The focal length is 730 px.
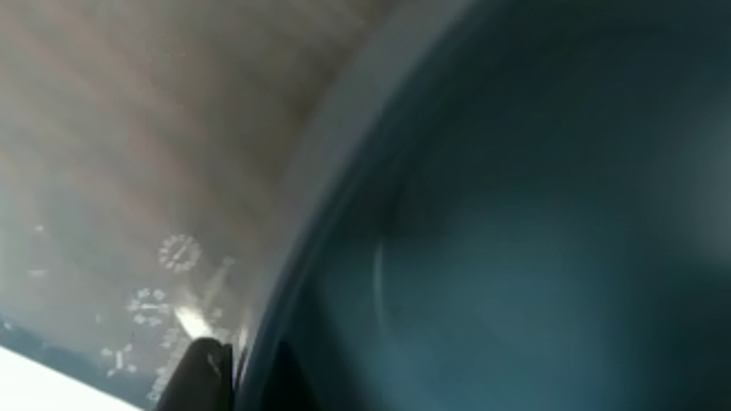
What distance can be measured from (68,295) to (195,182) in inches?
1.65

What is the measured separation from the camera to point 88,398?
175 mm

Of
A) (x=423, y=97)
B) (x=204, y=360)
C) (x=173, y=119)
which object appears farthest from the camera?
(x=173, y=119)

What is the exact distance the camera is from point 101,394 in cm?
17.6

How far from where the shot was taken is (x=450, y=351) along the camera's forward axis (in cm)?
14.7

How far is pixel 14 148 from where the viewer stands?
0.535ft

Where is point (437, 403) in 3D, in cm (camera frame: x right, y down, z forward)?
(1.3, 3.7, 14.6)

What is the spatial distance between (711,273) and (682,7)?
0.06m

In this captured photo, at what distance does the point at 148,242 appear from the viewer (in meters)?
0.18

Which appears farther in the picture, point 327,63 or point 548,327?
point 327,63

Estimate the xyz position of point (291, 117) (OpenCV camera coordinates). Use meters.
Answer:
(-0.019, -0.023, 0.187)

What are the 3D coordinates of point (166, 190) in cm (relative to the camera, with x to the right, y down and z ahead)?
(-5.0, -0.3, 17.7)

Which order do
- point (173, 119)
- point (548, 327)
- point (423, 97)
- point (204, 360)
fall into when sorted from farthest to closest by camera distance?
point (173, 119)
point (548, 327)
point (423, 97)
point (204, 360)

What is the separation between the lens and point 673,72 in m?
0.15

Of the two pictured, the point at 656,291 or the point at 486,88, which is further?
the point at 656,291

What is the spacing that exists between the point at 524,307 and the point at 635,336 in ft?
0.09

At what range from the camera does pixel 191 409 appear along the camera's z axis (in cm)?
7.5

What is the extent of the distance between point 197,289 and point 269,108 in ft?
0.16

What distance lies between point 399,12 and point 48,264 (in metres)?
0.11

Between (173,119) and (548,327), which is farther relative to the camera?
(173,119)

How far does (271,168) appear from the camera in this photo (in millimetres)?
186

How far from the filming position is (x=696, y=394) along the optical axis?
0.17m

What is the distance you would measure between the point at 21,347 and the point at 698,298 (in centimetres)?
15.0
